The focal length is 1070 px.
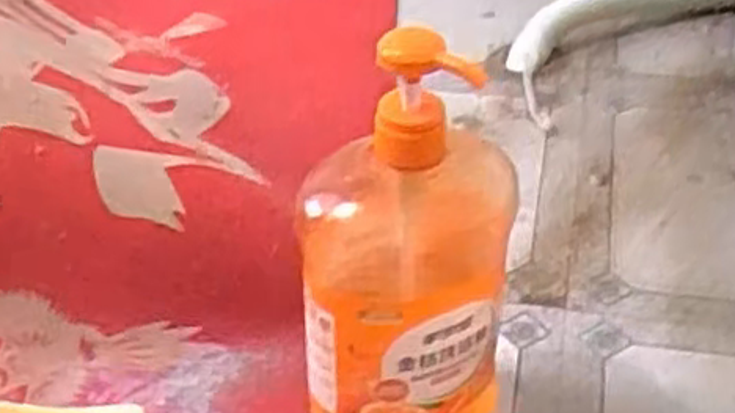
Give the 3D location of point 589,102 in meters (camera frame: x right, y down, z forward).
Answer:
(0.194, -0.090, 0.941)

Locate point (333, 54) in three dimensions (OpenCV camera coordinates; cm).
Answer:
(-3.7, -16.6, 116.5)

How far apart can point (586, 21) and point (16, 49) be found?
536mm

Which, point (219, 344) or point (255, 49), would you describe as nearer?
point (219, 344)

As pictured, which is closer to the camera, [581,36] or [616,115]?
[616,115]

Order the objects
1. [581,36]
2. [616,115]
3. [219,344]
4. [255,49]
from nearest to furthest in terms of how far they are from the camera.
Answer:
[219,344] → [616,115] → [581,36] → [255,49]

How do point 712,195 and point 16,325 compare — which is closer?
point 16,325

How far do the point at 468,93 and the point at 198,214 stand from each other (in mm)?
306

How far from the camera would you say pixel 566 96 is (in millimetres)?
954

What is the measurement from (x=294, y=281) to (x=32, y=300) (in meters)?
0.183

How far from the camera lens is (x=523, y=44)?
1015 millimetres

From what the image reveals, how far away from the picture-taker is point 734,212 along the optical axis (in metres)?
0.825

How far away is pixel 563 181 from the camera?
85.9 cm

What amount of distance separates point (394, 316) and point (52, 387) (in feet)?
0.894

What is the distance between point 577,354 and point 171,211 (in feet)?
0.955

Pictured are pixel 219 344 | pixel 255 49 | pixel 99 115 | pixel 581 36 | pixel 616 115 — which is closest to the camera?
pixel 219 344

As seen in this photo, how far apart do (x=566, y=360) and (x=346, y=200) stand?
0.780ft

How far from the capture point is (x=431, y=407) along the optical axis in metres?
0.613

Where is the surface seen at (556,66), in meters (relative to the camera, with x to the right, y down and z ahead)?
(0.177, -0.131, 1.007)

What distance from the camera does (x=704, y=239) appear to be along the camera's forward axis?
804 mm

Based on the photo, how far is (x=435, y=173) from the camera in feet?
1.801

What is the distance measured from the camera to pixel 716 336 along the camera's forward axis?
728 mm

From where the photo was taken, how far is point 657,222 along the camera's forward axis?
0.824 meters
